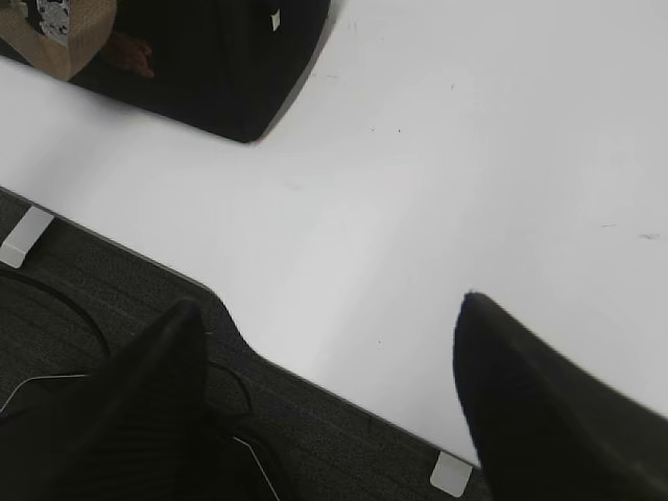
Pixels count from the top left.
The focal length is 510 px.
Report the depth value at the surface at (556, 297).
A) 65.3 cm
B) 32.9 cm
Answer: B
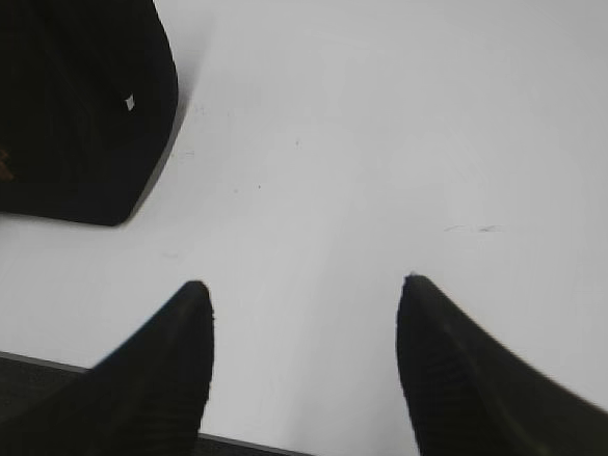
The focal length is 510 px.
Report the depth value at the surface at (266, 436).
A) 15.3 cm
B) 31.8 cm
Answer: B
